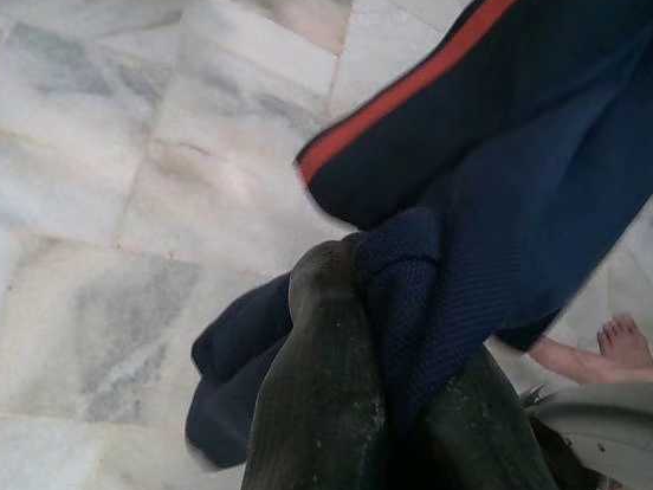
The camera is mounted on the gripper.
Q1. how far away is the surface at (x=152, y=328) from the camera in this shot
A rough figure will do.
A1. Roughly 27 inches.

Q2. Can you tell how far the surface at (x=230, y=141) is from the camera? A rough figure will do.
A2. 33 inches or so.

Q3. Could you figure out which of the surface at (x=143, y=406) and the surface at (x=123, y=141) is farther away?
A3. My answer is the surface at (x=123, y=141).

Q4. Find the distance between the surface at (x=176, y=208) and the camera. A rough figure will do.
A4. Roughly 30 inches.

Q5. How far does the camera sit from the surface at (x=531, y=449)? A rough figure will do.
A5. Approximately 2 inches.

Q6. How far into the scene is the surface at (x=4, y=208), counting from the camera? A rough figure will do.
A6. Looks like 27 inches.

Q7. what is distance between the surface at (x=123, y=141) and the surface at (x=143, y=406)
A rough figure will do.
A7. It comes to 16 inches.

